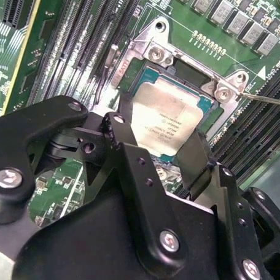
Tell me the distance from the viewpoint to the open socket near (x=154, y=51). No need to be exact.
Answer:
The range from the camera to the open socket near (x=154, y=51) is 5 in.
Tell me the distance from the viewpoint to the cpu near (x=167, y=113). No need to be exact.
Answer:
The range from the camera to the cpu near (x=167, y=113) is 6 in.
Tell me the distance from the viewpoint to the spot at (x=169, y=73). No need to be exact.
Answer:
The range from the camera to the spot at (x=169, y=73) is 6 in.
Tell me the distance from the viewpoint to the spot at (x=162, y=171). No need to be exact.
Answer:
The range from the camera to the spot at (x=162, y=171) is 7 in.
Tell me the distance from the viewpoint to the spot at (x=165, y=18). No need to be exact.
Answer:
The range from the camera to the spot at (x=165, y=18) is 5 in.
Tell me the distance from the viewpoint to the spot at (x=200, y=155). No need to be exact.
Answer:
The range from the camera to the spot at (x=200, y=155) is 5 in.
